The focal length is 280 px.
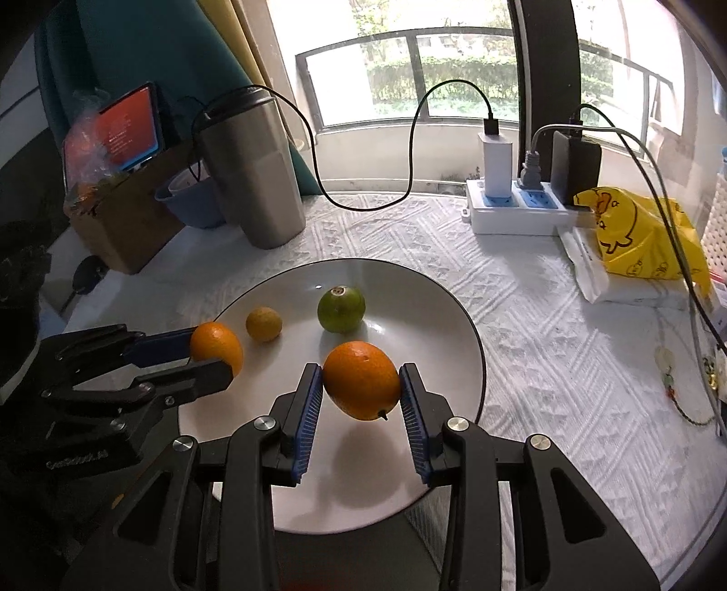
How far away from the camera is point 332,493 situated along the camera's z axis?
0.109m

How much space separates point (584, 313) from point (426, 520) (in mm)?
170

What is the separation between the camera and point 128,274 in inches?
13.31

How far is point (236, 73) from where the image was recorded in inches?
8.70

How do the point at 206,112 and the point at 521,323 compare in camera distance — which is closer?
the point at 521,323

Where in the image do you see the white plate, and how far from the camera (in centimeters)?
(459, 327), 14.6 centimeters

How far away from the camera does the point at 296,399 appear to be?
9.2 centimetres

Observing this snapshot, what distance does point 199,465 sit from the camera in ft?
0.199

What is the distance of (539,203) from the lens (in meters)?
0.214

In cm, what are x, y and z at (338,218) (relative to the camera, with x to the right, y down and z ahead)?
(-2.4, -8.9, 31.0)

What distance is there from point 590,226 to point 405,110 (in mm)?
1732

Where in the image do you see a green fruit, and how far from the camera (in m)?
(341, 309), 0.170 m

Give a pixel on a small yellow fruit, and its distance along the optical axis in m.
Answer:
(264, 324), 0.182 m

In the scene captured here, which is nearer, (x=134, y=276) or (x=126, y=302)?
(x=126, y=302)

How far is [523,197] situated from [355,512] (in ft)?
0.914

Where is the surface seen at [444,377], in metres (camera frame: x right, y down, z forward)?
(0.045, 0.043, 0.140)

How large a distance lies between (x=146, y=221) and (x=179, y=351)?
1.062ft

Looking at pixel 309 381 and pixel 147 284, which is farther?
pixel 147 284

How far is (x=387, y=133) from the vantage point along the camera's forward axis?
1.575 meters

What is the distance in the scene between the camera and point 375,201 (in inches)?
12.63
